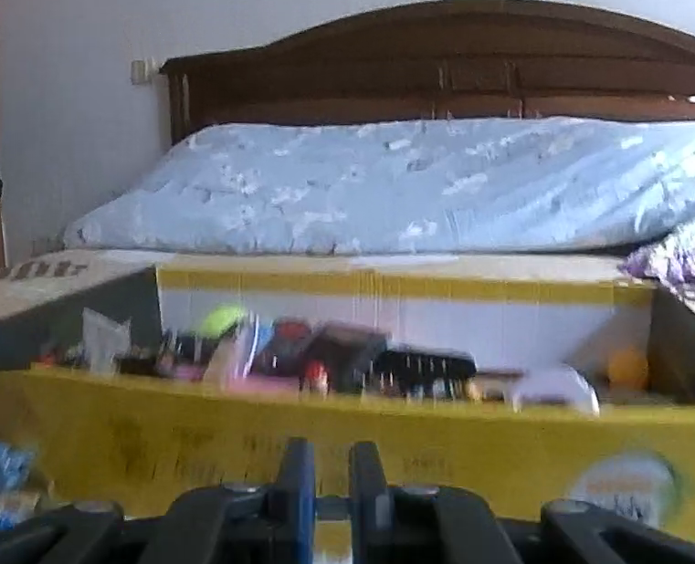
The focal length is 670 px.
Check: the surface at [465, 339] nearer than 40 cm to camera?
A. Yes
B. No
B
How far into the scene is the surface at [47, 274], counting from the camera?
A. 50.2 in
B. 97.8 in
A
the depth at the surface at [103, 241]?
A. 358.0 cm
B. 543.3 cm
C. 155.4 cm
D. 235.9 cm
C
